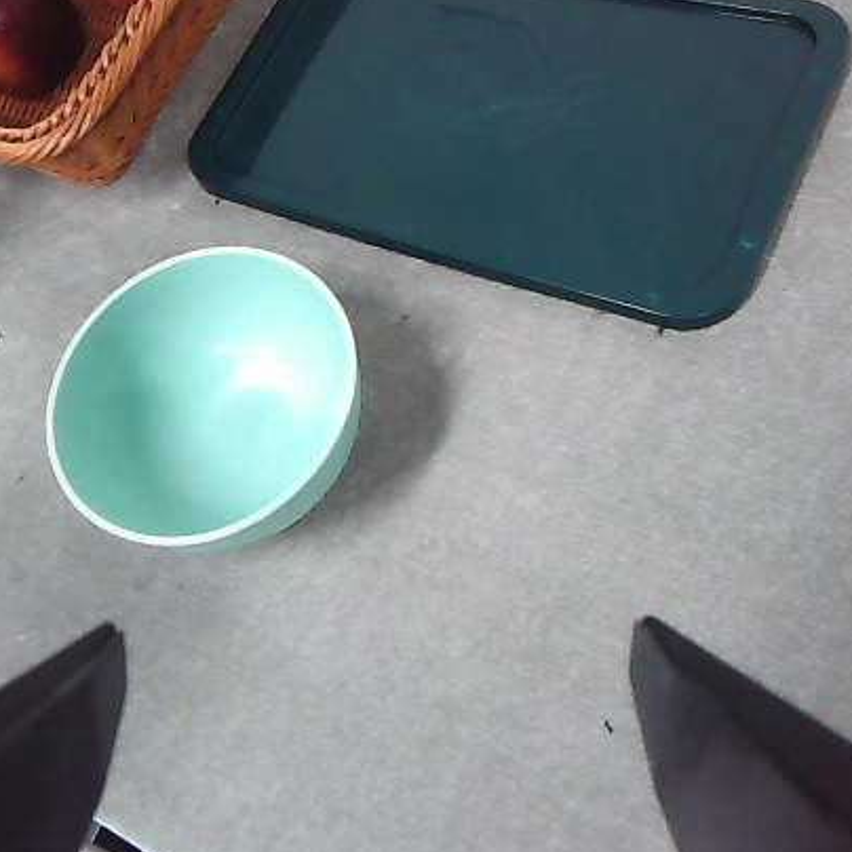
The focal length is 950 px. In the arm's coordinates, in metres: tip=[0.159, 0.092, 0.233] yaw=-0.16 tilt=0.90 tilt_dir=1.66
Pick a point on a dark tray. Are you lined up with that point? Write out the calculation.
Dark tray: pixel (583, 136)
Where the gripper would land if it went straight down: (571, 820)
Gap right in the image ≈ 0.031 m
Gap up in the image ≈ 0.270 m
Image right, in the arm's axes = (cos(yaw), sin(yaw)) = (cos(-0.16), sin(-0.16)) = (0.987, -0.159)
Image up, in the arm's axes = (-sin(yaw), cos(yaw)) = (0.159, 0.987)
Move = gap right × image right + gap up × image up = 0.031 × (0.987, -0.159) + 0.270 × (0.159, 0.987) = (0.074, 0.262) m
Target = tip + move = (0.159, 0.092) + (0.074, 0.262) = (0.233, 0.354) m
Length of the move = √(0.074² + 0.262²) = 0.272 m
Lined up (within 0.02 m)? 0.272 ≥ 0.02, so no
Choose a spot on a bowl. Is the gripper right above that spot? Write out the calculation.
Bowl: pixel (203, 403)
Where the gripper would land if it went straight down: (571, 820)
Gap right in the image ≈ -0.132 m
Gap up in the image ≈ 0.158 m
Image right, in the arm's axes = (cos(yaw), sin(yaw)) = (cos(-0.16), sin(-0.16)) = (0.987, -0.159)
Image up, in the arm's axes = (-sin(yaw), cos(yaw)) = (0.159, 0.987)
Move = gap right × image right + gap up × image up = -0.132 × (0.987, -0.159) + 0.158 × (0.159, 0.987) = (-0.105, 0.177) m
Target = tip + move = (0.159, 0.092) + (-0.105, 0.177) = (0.054, 0.269) m
Length of the move = √((-0.105)² + 0.177²) = 0.206 m
Lined up (within 0.02 m)? 0.206 ≥ 0.02, so no
